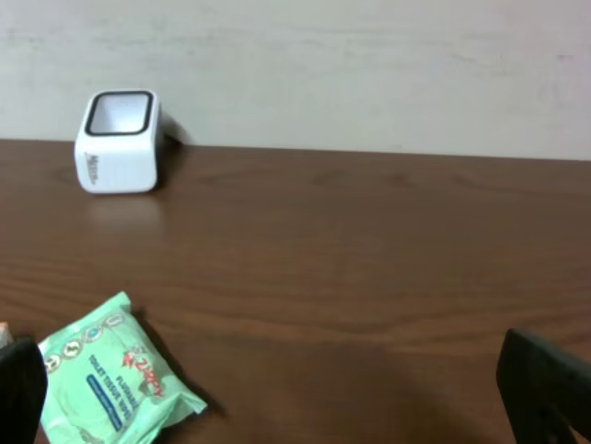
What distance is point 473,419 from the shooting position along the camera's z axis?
0.271 m

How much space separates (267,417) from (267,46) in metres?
0.428

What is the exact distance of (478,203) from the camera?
0.491 m

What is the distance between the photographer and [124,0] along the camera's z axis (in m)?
0.524

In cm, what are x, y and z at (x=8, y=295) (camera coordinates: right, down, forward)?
(-23.4, 6.0, 34.9)

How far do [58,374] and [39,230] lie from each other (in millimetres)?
219

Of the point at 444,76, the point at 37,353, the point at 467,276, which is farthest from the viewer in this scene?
the point at 444,76

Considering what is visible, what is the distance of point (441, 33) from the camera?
0.519 m

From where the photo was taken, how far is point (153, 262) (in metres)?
0.391

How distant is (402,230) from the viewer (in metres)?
0.441

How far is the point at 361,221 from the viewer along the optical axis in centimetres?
45.4

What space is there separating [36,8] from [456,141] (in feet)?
1.837

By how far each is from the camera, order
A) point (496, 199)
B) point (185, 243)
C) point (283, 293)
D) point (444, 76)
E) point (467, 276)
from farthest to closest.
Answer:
point (444, 76) → point (496, 199) → point (185, 243) → point (467, 276) → point (283, 293)

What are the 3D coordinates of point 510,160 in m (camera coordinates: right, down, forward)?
(0.274, -0.079, 0.587)

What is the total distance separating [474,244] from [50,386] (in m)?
0.361

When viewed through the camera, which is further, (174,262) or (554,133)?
(554,133)

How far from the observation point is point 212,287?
364 millimetres

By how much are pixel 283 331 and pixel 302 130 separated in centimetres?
33.3

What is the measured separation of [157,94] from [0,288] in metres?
0.324

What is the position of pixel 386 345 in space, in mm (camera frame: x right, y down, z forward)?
(63, 86, 318)

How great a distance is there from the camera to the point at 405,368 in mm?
301

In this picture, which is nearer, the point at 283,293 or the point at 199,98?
the point at 283,293

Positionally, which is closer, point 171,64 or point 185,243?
point 185,243
